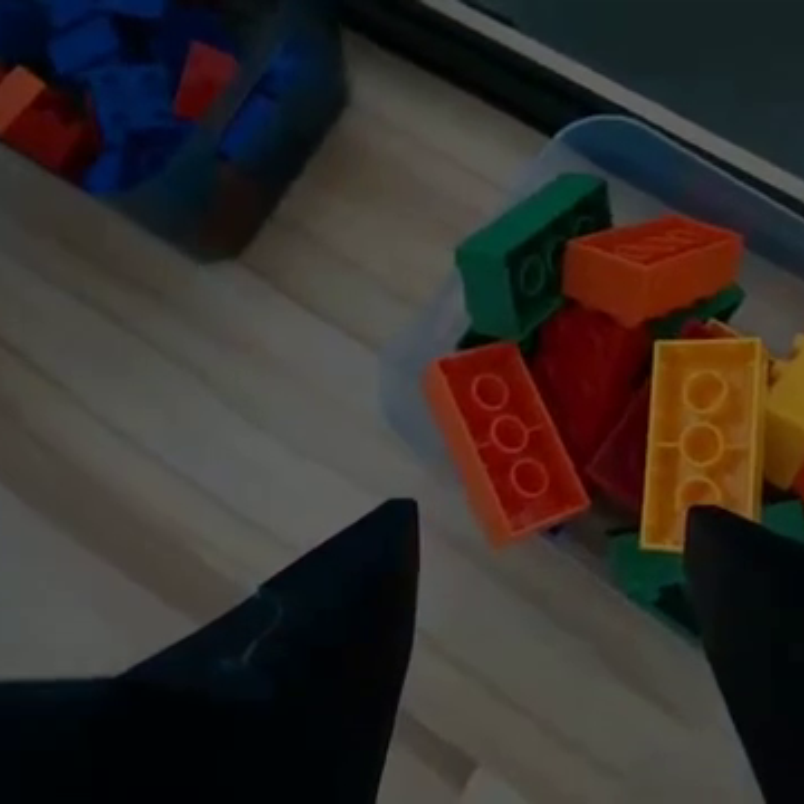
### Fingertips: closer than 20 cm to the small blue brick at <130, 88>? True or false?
false

